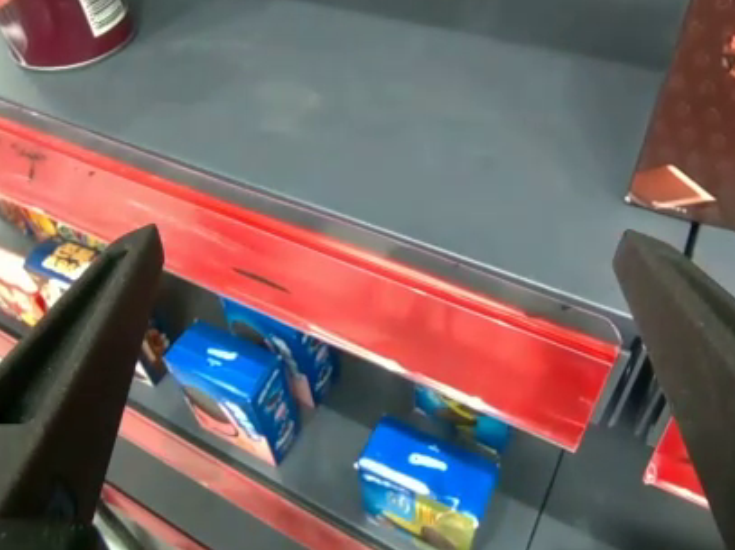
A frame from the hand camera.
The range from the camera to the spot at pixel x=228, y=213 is 23 cm.
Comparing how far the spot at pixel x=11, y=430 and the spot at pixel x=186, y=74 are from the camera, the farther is the spot at pixel x=186, y=74.
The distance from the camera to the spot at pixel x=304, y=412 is 60 cm.
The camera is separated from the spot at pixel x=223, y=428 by 55 cm.
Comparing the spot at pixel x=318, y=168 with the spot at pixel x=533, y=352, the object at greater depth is the spot at pixel x=318, y=168.
